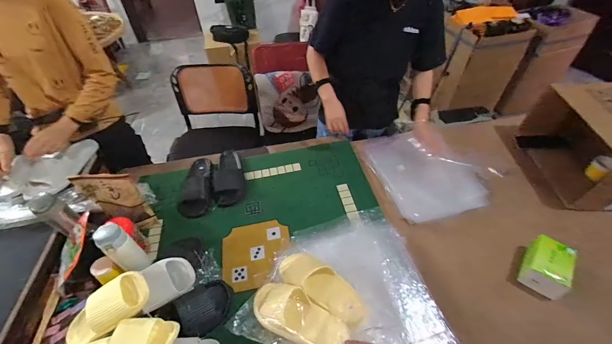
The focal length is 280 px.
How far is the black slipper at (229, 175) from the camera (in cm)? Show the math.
Opposite edges: (222, 153), (233, 205)
Physical size parallel to the image plane ~ 20.7 cm
Apparent size = sqrt((233 - 222)**2 + (205 - 153)**2) = 53 px
Depth = focal length * physical size / apparent size = 280 * 20.7 / 53 = 109.4 cm
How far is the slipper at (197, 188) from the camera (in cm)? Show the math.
Opposite edges: (195, 160), (195, 218)
Physical size parallel to the image plane ~ 21.7 cm
Apparent size = 218 - 160 = 58 px
Depth = focal length * physical size / apparent size = 280 * 21.7 / 58 = 104.8 cm
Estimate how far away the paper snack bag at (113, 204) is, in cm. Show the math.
Opposite edges: (86, 174), (148, 229)
Physical size parallel to the image plane ~ 25.9 cm
Apparent size = sqrt((148 - 86)**2 + (229 - 174)**2) = 83 px
Depth = focal length * physical size / apparent size = 280 * 25.9 / 83 = 87.4 cm
